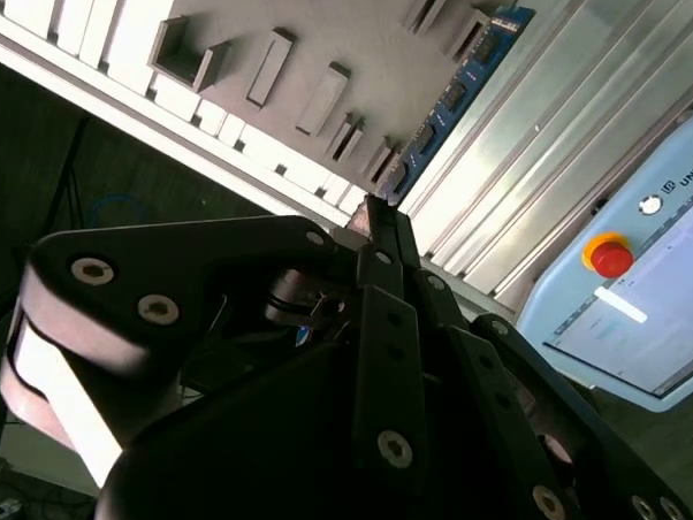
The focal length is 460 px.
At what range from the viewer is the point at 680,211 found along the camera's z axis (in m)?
0.360

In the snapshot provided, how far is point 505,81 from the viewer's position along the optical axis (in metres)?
0.347

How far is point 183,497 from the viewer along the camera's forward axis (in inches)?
2.15

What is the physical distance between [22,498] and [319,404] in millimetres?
2750

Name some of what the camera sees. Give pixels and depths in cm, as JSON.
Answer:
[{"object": "ram", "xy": [455, 93], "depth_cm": 16.8}]

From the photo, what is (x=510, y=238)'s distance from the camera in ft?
1.369

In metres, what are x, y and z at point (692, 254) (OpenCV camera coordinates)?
(0.295, -0.004, 0.383)

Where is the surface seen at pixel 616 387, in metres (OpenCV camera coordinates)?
(0.277, 0.130, 0.460)

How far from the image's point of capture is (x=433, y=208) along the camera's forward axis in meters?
0.407

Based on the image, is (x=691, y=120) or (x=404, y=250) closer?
(x=404, y=250)

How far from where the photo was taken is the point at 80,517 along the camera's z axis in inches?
85.18

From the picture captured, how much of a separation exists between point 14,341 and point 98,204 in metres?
1.399

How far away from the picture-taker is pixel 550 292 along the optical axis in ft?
1.317

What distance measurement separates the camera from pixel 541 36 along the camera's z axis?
33.0 centimetres

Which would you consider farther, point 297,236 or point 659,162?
point 659,162

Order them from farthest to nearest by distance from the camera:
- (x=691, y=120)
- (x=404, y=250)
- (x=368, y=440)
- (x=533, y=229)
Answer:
(x=533, y=229) > (x=691, y=120) > (x=404, y=250) > (x=368, y=440)

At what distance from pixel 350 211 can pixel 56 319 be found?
34.8 centimetres

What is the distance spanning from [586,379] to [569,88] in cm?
28.5
